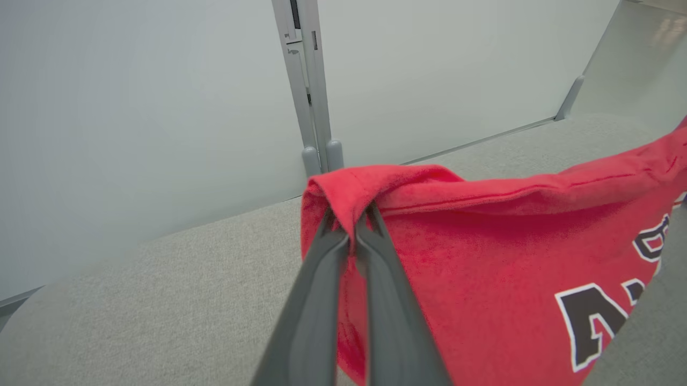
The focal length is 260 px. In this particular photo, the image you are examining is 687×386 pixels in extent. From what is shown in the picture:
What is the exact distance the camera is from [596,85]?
42.14 inches

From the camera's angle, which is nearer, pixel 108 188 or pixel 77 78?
pixel 77 78

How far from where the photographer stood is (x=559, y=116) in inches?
38.99

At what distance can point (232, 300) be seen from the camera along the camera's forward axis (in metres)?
0.268

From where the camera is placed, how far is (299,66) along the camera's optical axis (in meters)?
0.530

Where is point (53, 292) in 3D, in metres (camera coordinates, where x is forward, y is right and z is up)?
(0.299, -0.356, -0.133)

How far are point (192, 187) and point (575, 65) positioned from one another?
123.9cm

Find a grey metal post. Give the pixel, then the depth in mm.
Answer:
[314,80], 558 mm

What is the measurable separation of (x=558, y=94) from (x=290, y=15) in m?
0.988

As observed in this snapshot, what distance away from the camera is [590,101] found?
1.100 m

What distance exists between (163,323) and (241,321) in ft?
0.268

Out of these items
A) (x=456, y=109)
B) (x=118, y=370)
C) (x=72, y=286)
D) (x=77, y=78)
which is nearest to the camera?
(x=118, y=370)

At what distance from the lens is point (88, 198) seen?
1.742 ft

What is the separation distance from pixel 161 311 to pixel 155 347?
3.6 cm

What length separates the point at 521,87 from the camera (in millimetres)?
821

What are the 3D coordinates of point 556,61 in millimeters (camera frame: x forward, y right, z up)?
(801, 680, 394)

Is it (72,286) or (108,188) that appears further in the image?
(108,188)

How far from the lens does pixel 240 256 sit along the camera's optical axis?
12.15 inches
